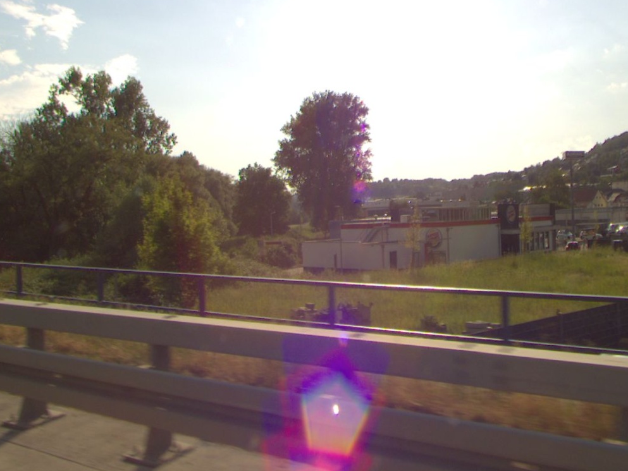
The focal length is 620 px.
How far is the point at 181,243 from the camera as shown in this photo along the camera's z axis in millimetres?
15754

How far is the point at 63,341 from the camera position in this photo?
7065 mm

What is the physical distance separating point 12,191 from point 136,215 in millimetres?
26775

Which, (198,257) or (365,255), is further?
(365,255)

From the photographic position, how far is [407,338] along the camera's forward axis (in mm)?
19783

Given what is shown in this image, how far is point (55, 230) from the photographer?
7873cm

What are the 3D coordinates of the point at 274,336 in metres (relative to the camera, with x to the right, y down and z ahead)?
(-0.90, 2.28, 14.70)

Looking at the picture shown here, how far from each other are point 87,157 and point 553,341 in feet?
223

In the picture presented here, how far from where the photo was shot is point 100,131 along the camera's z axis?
7587 cm

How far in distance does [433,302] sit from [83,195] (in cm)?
6564

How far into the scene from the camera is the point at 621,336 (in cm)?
1592

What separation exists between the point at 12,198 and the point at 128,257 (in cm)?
3349

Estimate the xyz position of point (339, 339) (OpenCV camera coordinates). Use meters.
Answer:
(0.78, 2.97, 18.52)

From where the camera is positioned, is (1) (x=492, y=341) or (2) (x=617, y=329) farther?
(2) (x=617, y=329)

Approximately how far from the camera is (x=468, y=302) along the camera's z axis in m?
24.4

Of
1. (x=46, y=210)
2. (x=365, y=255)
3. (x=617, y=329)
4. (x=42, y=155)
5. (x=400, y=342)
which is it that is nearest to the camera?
(x=617, y=329)

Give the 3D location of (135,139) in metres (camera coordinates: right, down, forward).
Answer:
(-22.08, -11.51, 78.36)

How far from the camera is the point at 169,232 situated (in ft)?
52.0

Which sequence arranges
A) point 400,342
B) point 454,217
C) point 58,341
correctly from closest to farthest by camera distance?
1. point 58,341
2. point 400,342
3. point 454,217

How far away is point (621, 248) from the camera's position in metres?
65.0

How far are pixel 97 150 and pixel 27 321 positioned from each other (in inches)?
2828

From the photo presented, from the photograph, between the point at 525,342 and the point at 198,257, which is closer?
the point at 525,342

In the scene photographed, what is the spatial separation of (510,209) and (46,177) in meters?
51.2
